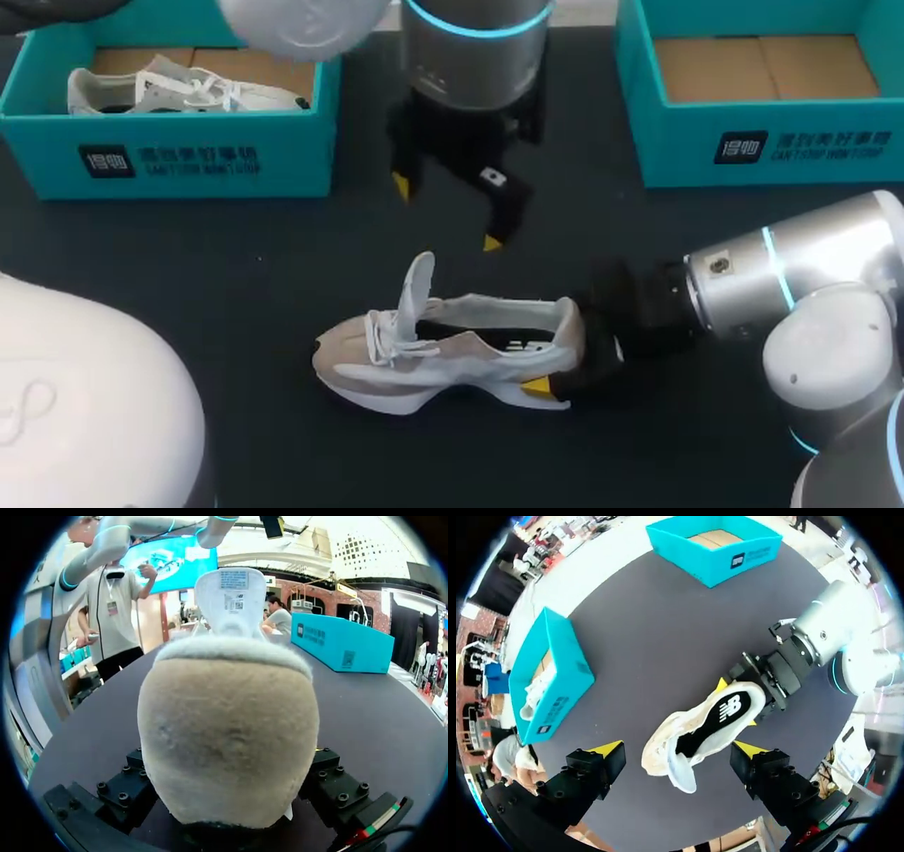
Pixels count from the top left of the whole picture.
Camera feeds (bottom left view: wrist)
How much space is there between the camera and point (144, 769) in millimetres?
62

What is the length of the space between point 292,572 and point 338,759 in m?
7.42

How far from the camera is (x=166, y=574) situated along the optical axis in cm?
99.6

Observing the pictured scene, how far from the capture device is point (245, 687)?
0.05 m

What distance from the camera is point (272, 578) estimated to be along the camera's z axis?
5.07 metres

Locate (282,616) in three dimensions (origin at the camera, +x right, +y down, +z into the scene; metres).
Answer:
(0.645, -0.963, 1.742)

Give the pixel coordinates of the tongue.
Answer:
(230,595)

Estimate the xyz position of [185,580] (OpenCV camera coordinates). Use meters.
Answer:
(-0.457, -1.027, 1.082)

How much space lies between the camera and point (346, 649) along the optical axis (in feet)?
0.94

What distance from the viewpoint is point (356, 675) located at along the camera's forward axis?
0.985 ft

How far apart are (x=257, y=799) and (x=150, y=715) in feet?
0.17

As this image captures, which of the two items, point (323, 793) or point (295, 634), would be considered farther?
point (295, 634)

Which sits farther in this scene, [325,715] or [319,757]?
[325,715]

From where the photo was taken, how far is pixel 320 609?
4.75 metres

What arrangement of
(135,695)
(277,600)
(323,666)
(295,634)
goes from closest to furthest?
1. (135,695)
2. (323,666)
3. (295,634)
4. (277,600)

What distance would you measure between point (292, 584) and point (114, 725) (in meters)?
7.21

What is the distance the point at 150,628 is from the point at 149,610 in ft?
1.84

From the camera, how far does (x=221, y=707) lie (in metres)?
0.05
